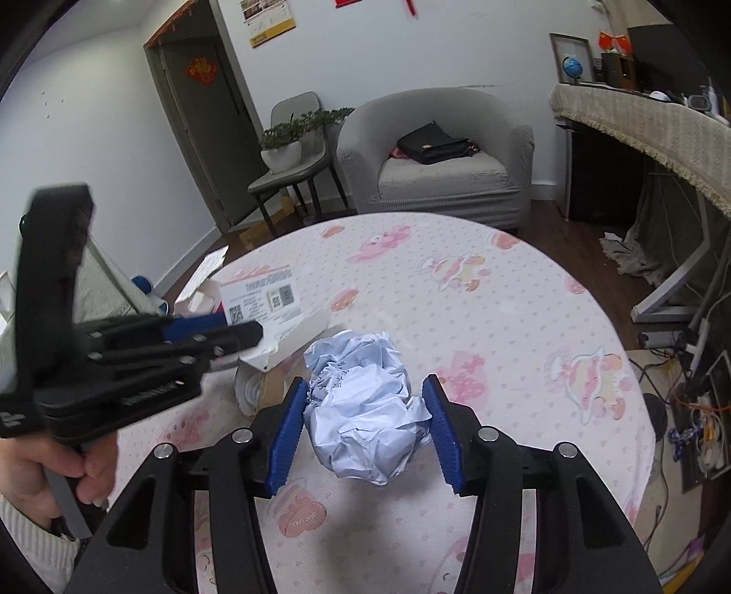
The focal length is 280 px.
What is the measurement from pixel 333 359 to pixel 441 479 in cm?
8.4

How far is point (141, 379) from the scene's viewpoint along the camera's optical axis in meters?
0.080

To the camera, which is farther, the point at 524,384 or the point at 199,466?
the point at 524,384

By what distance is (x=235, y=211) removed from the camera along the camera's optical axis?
2320 mm

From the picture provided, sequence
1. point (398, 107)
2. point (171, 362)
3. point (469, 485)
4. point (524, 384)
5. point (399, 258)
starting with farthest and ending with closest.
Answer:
1. point (398, 107)
2. point (399, 258)
3. point (524, 384)
4. point (171, 362)
5. point (469, 485)

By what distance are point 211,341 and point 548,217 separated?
1536 mm

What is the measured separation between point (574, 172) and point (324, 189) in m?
1.492

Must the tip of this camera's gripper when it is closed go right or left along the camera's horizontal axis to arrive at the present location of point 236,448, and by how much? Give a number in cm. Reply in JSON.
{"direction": "left", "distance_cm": 3.8}

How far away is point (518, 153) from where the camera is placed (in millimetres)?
741

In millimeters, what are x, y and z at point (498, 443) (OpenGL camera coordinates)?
(39, -40, -68)

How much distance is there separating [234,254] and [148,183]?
964mm

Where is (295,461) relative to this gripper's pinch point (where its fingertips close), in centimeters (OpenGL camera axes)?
(-4.3, -5.6, -1.9)

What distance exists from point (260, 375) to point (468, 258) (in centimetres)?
20.2

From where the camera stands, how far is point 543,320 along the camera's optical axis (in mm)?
173

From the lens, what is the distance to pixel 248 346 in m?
0.165

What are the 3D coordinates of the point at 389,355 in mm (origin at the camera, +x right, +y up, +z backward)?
(11, -20, -119)

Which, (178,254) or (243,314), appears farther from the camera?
(178,254)

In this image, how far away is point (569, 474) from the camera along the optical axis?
5.0 cm

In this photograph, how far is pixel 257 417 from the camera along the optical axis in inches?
3.47

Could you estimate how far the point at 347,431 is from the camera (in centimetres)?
9.2

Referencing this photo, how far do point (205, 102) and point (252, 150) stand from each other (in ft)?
2.548

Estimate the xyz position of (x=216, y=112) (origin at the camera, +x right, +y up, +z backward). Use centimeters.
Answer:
(-135.7, 179.4, -183.7)

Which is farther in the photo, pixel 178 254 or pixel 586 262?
pixel 178 254

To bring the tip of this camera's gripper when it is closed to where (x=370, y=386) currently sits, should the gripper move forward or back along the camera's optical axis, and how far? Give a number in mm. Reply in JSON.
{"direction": "back", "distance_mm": 25}

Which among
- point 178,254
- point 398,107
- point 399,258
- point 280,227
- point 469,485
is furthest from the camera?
point 178,254

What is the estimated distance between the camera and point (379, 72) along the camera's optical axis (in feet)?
3.571

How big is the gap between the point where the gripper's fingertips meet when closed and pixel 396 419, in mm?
34
